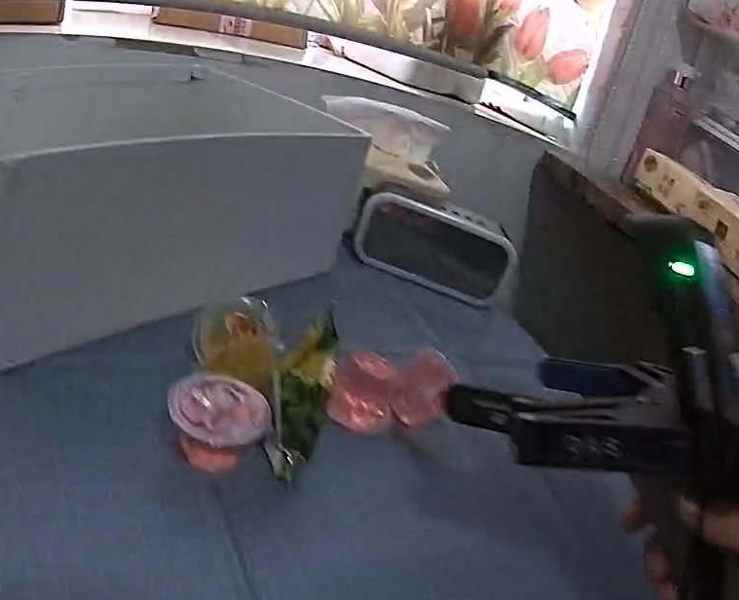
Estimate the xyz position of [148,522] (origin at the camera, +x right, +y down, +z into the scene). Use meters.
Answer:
(-0.091, 0.092, 0.225)

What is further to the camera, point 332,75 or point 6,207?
point 332,75

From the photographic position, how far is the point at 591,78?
877 mm

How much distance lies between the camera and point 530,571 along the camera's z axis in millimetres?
284

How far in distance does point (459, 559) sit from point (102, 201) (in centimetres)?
24.8

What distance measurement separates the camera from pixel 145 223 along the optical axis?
303 millimetres

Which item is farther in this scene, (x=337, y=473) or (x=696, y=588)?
(x=337, y=473)

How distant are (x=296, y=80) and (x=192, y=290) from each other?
0.40 m

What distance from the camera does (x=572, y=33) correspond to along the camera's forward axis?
84.0 cm

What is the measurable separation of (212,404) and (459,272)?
313 mm

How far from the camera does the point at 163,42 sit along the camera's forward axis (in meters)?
0.58

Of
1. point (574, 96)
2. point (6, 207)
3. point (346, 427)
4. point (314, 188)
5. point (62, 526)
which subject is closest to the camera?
point (62, 526)

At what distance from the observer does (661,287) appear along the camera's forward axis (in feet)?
0.75

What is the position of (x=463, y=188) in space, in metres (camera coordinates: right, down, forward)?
(0.140, -0.161, 0.850)

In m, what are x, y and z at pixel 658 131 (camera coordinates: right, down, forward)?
(0.496, -0.298, 0.897)

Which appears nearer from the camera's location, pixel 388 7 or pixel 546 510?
pixel 546 510

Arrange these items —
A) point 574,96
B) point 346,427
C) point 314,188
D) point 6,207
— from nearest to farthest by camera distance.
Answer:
point 6,207
point 346,427
point 314,188
point 574,96

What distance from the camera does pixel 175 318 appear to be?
1.183ft

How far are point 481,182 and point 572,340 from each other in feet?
1.47

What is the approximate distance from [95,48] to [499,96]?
62.0 centimetres

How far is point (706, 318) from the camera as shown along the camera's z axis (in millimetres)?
217

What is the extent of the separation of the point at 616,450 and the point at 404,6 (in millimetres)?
641

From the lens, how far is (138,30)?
621mm
